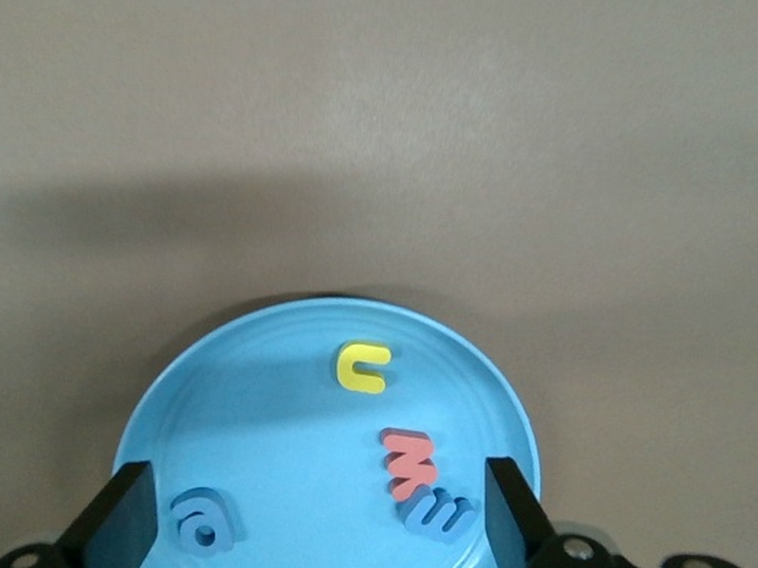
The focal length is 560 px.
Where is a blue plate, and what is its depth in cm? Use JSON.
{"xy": [250, 420], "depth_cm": 26.9}
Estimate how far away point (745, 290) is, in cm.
28.5
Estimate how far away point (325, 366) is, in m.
0.267
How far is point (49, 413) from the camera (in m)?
0.265
